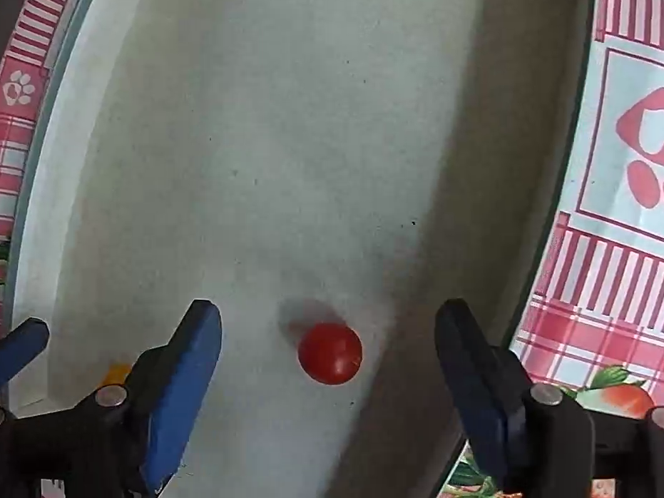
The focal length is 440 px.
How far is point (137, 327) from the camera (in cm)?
18.3
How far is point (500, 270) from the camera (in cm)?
13.6
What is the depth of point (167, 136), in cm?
18.4
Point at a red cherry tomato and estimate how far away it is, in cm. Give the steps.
Location: (327, 350)
Endpoints: (298, 353), (361, 353)
Size in pixels = 361 - 298 = 63 px
True size ≈ 2.2 cm
Depth = focal length * true size / size in pixels = 440 * 2.2 / 63 = 15.4 cm
